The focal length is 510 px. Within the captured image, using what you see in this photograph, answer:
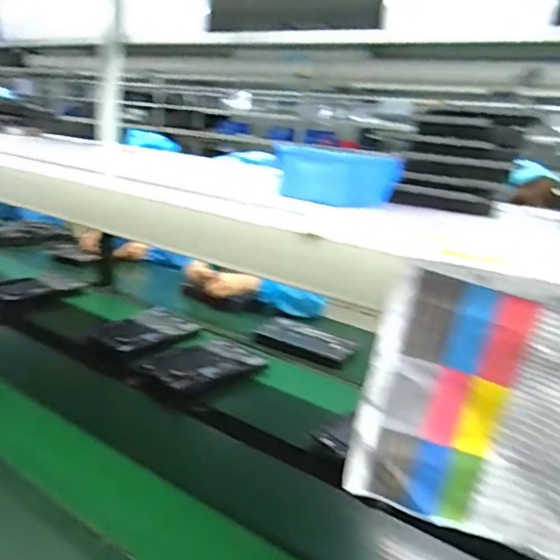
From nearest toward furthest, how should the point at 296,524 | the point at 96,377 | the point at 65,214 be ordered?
the point at 65,214 → the point at 296,524 → the point at 96,377

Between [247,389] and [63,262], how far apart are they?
43.67 inches

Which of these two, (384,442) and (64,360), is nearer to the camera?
(384,442)

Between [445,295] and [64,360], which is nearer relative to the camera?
[445,295]

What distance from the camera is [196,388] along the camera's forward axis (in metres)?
1.11

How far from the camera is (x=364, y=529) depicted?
729 millimetres

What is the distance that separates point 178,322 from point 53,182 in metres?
0.91

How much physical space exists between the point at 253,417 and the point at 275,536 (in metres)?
0.32

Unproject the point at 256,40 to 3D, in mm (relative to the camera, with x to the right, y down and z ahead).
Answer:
(-60, -603, 1289)

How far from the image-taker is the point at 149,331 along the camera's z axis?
4.442 feet

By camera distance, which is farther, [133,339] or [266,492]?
[133,339]

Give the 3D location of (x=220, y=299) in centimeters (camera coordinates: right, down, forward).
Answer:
(-20.0, 6.7, 173.4)

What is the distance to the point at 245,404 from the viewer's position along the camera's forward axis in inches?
43.22

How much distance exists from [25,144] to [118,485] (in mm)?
946

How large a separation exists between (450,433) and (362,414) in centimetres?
6.8

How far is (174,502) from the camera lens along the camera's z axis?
2.396 ft

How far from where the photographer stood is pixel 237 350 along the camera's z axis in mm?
1351

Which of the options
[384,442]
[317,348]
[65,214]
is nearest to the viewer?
[384,442]

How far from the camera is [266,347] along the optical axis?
141.8 centimetres

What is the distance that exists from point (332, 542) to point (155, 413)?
0.45 m

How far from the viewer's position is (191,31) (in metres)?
1.38

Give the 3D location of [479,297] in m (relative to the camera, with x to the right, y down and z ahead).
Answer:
(0.140, 0.012, 0.359)

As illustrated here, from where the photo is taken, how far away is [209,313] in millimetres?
1728
